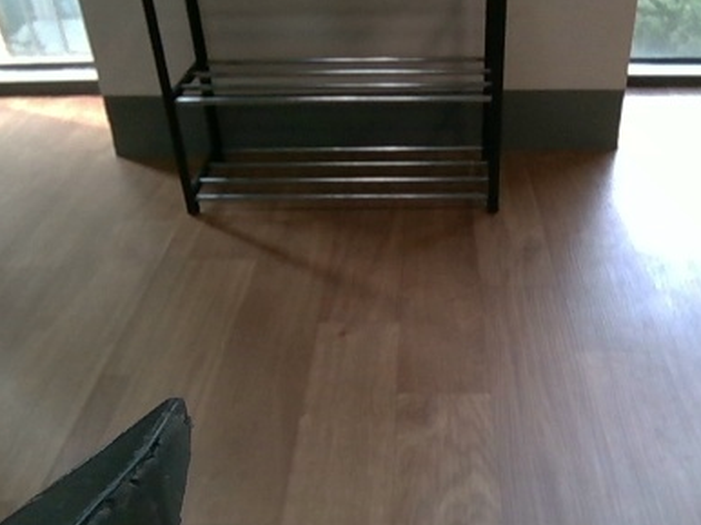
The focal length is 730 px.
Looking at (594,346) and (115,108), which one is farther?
(115,108)

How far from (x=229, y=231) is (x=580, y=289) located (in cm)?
55.9

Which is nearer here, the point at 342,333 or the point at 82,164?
the point at 342,333

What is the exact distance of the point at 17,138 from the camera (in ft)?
5.187

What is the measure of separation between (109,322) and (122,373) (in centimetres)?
11.1

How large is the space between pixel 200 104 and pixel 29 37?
1.916ft

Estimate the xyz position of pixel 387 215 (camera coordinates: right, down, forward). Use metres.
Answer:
(0.064, -0.079, 1.216)

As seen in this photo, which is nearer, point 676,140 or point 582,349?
point 582,349

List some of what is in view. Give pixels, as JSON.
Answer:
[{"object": "shoe rack", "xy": [333, 73]}]

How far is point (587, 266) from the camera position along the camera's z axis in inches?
41.02

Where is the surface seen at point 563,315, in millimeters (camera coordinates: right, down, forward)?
(285, 71, 944)

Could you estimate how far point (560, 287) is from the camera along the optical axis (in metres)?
1.000

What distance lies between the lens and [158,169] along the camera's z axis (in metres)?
1.418

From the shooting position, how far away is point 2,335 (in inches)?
38.90

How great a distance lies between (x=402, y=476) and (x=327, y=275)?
1.296 ft

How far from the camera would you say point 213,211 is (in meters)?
1.258

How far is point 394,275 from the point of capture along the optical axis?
1057 millimetres

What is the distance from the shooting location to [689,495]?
2.246 ft
